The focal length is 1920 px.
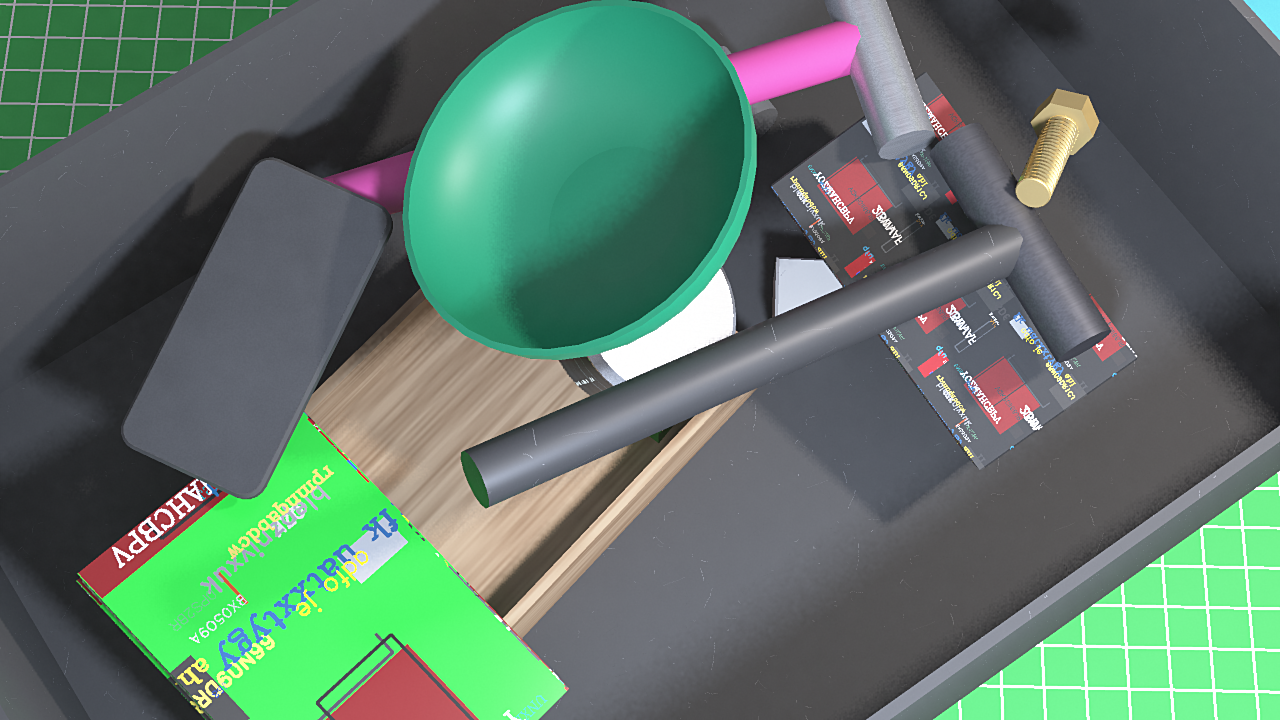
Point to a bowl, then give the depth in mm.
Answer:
(580, 181), 860 mm

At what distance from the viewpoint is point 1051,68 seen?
1015mm

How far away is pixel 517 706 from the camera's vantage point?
2.825 feet

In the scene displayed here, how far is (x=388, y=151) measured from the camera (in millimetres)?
999

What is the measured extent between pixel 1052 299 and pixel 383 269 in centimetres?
34.7

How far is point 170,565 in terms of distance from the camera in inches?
32.98

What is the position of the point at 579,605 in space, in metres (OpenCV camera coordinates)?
(-0.029, 0.118, 0.921)

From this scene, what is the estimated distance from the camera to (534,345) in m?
0.813

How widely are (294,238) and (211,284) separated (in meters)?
0.042

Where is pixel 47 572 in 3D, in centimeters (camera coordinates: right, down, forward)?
(-28.8, 10.3, 93.0)

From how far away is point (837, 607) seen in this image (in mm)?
919

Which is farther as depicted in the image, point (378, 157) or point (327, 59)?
point (378, 157)

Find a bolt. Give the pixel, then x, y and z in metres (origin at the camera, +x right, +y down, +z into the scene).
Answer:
(1055, 143), at (0.184, -0.096, 0.850)

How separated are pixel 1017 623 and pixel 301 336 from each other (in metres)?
0.336

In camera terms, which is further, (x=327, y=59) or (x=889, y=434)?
(x=889, y=434)

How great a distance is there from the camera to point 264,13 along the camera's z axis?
1037 mm

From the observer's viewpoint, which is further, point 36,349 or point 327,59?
point 36,349

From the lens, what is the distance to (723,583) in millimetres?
923

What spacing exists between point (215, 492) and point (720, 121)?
278 mm
